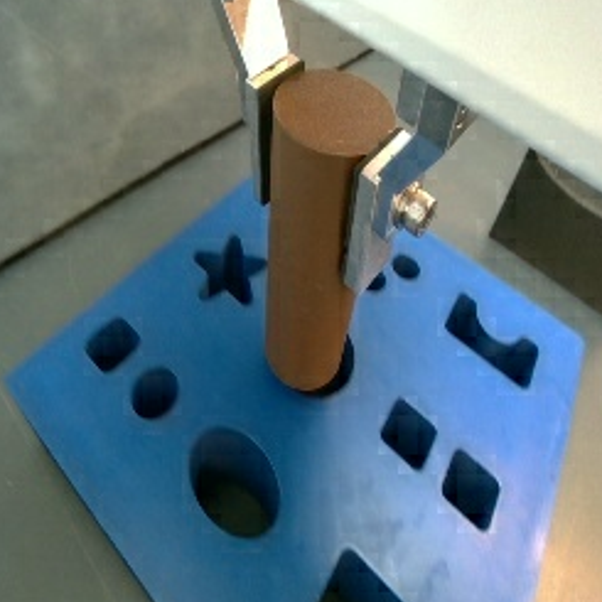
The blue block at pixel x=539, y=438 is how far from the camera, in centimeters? That's 19.9 cm.
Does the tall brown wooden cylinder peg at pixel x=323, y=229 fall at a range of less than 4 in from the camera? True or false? false
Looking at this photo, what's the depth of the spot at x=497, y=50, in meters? Somewhere near 0.067 m.
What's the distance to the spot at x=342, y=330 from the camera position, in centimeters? 16.9 cm, roughly.
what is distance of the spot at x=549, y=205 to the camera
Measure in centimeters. 32.1 cm, roughly.
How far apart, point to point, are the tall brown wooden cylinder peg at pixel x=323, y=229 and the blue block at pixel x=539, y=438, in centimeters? It's about 15.2 cm.
